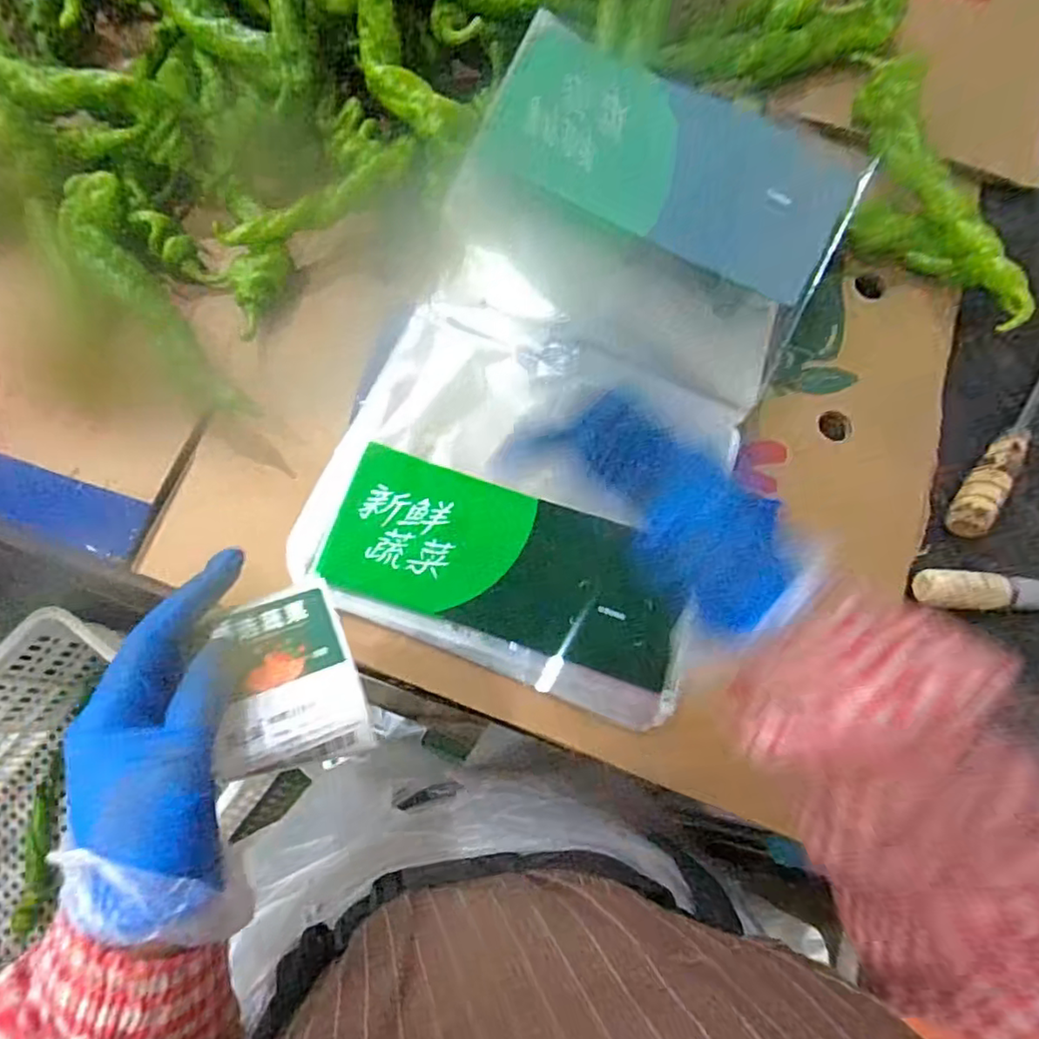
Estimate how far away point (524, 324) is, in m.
0.353
